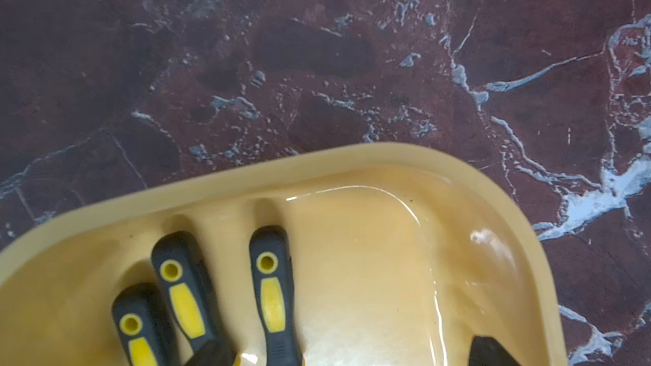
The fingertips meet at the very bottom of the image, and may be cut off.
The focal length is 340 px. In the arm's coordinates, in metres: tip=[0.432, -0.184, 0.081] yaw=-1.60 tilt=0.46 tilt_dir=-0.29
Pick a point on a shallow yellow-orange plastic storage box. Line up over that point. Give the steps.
Shallow yellow-orange plastic storage box: at (419, 260)
Going straight down, the gripper lands at: (332, 274)
Gap right in the image ≈ 0.039 m
Gap up in the image ≈ 0.005 m
Image right, in the arm's axes = (cos(yaw), sin(yaw)) = (cos(-1.60), sin(-1.60)) = (-0.029, -1.000)
Image up, in the arm's axes = (-sin(yaw), cos(yaw)) = (1.000, -0.029)
Move = gap right * image right + gap up * image up = 0.039 * (-0.029, -1.000) + 0.005 * (1.000, -0.029) = (0.004, -0.039) m
Target = tip + move = (0.432, -0.184) + (0.004, -0.039) = (0.436, -0.223) m
Length of the move = sqrt(0.004^2 + (-0.039)^2) = 0.039 m
Lined up to begin with (within 0.02 m)? 0.039 >= 0.02, so no
